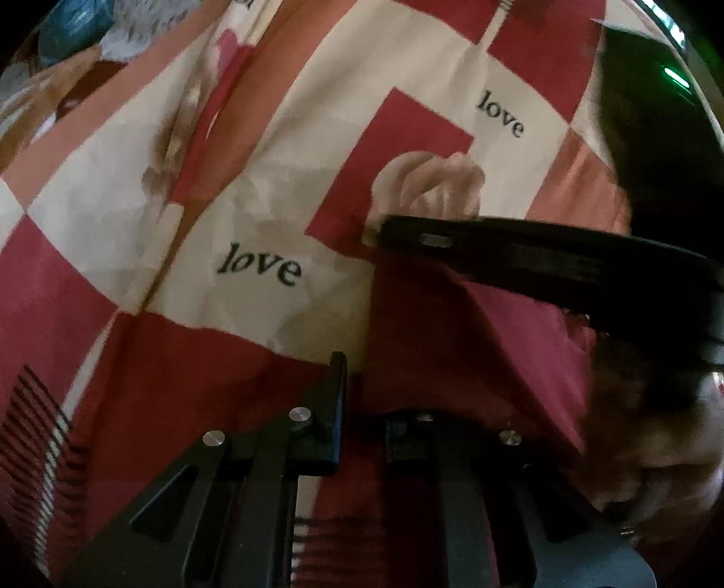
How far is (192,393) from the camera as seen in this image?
10.6cm

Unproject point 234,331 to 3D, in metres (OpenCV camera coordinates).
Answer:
(-0.062, 0.018, 0.129)

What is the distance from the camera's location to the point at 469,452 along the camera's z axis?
0.199ft

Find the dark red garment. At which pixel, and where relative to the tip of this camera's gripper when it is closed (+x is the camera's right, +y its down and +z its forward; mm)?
(453, 344), offset (41, -14, -16)

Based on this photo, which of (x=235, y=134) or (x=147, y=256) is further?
(x=235, y=134)

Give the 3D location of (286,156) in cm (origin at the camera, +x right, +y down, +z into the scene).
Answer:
(-5.3, -10.2, 18.0)

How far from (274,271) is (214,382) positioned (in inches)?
2.78

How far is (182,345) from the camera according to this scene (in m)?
0.12

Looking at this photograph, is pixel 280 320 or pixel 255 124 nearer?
pixel 280 320

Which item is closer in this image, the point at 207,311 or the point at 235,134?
the point at 207,311

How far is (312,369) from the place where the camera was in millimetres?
134

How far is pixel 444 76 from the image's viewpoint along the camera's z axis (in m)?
0.18

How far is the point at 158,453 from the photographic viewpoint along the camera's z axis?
8.4 cm

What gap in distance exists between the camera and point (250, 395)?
0.12 metres

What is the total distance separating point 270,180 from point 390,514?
0.682ft

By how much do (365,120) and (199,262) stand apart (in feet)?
0.53

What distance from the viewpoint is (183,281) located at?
13.9cm

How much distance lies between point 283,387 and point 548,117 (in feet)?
1.10
